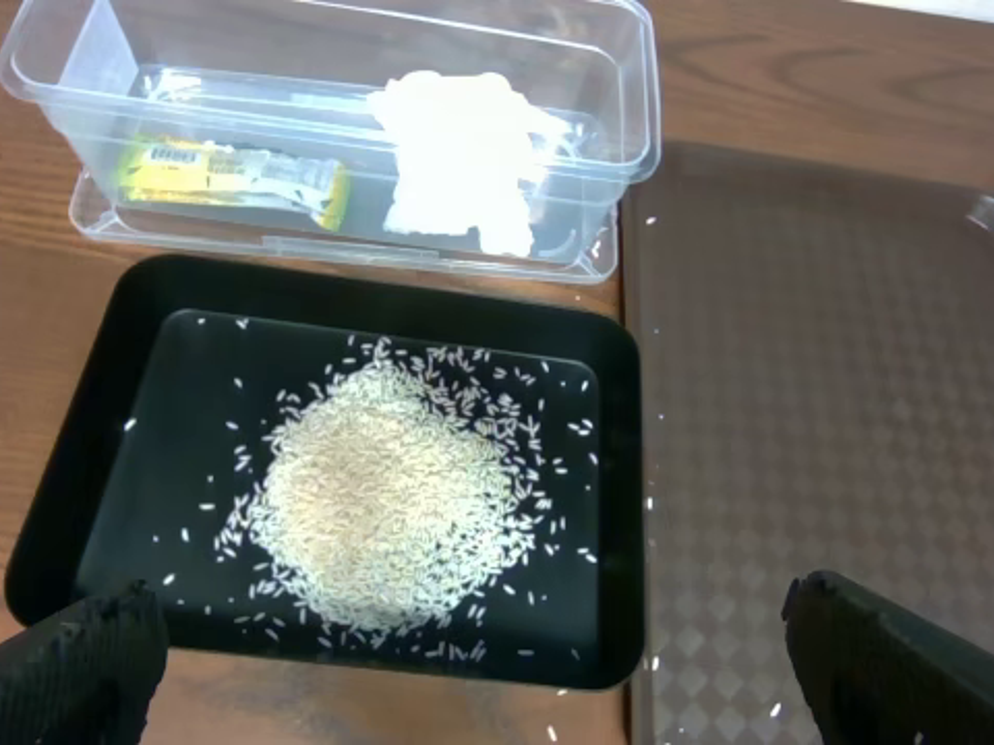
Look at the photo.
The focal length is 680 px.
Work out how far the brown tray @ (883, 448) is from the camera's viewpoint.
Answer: approx. 39.0 centimeters
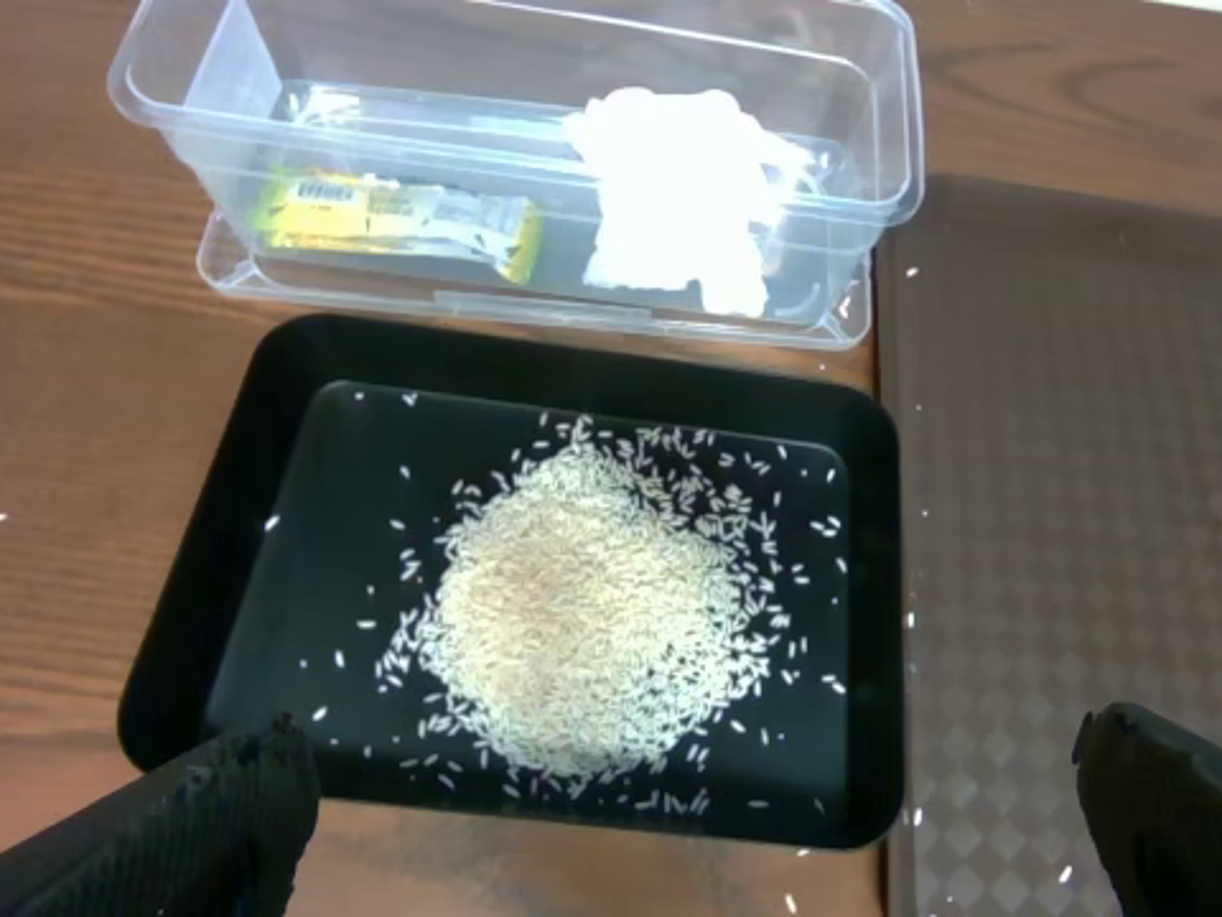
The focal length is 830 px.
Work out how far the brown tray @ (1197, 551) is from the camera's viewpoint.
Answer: approx. 39.0 centimeters
